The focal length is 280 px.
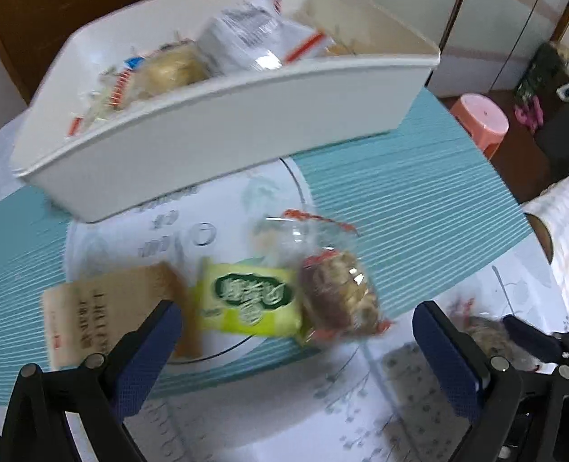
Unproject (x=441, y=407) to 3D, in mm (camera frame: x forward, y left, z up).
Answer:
(134, -102, -118)

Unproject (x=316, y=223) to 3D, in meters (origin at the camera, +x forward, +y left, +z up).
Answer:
(0.190, -0.022, 0.005)

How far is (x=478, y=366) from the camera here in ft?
0.197

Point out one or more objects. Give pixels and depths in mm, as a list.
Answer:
- green packet (248, 302): 149 mm

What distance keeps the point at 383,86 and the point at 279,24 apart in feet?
0.281

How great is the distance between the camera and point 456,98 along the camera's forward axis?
4.305 ft

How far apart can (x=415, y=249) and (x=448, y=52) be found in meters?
1.372

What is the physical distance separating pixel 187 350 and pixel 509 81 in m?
2.385

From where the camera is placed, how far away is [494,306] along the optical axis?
0.531 feet

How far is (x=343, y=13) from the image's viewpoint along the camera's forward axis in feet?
0.767

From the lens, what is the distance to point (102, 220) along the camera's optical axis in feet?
0.619

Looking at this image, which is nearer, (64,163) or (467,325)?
(64,163)

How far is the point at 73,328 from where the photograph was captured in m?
0.138

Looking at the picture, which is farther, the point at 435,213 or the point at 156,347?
the point at 435,213

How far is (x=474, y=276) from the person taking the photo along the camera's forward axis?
0.172m

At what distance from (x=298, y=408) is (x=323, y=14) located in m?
0.396

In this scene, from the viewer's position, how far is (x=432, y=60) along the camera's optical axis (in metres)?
0.148

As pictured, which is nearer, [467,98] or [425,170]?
[425,170]
